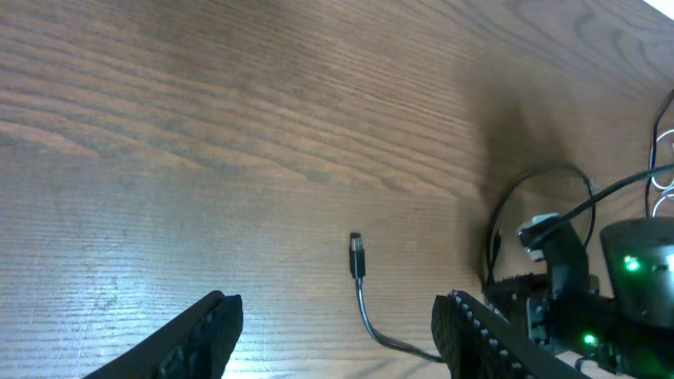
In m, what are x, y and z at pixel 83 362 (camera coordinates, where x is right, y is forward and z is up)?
(-0.188, 0.249, -0.127)

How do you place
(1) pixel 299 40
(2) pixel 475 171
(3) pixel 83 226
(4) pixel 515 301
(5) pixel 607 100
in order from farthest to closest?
(5) pixel 607 100
(2) pixel 475 171
(4) pixel 515 301
(1) pixel 299 40
(3) pixel 83 226

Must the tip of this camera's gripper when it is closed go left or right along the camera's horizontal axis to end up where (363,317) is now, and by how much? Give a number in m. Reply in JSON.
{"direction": "right", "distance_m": 0.025}

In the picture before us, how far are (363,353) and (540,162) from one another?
13.16 inches

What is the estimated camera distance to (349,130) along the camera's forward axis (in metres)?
0.330

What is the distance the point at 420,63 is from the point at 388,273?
0.735ft

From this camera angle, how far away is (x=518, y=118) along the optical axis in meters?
0.431

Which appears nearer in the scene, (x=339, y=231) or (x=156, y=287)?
(x=156, y=287)

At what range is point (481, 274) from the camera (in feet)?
1.370

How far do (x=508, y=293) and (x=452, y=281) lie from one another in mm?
60

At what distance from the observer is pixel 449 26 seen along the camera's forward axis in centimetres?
37.6

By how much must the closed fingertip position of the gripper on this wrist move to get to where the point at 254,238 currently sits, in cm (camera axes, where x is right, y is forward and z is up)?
(-7.3, 20.2, -0.8)

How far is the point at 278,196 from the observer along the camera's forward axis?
0.304 meters

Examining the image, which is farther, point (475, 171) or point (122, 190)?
point (475, 171)

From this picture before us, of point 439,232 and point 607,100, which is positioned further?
point 607,100

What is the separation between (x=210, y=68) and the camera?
274 mm

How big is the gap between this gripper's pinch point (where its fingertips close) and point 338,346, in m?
0.272

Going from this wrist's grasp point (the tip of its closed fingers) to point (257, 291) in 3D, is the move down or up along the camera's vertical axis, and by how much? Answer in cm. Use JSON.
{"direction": "down", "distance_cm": 5.5}

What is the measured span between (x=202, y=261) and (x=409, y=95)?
255 millimetres

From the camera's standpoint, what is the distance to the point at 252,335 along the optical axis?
30.1 centimetres

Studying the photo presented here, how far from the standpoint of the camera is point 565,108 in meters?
0.471

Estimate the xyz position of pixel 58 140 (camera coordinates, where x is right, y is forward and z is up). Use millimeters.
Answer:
(-196, 235, 34)

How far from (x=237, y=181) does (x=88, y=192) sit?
0.105 m

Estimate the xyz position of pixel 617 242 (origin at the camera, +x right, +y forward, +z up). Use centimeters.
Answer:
(19.8, 24.1, -3.8)

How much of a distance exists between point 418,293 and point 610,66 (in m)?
0.461

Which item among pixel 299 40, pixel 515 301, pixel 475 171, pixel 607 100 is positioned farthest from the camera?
pixel 607 100

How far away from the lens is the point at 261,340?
0.999ft
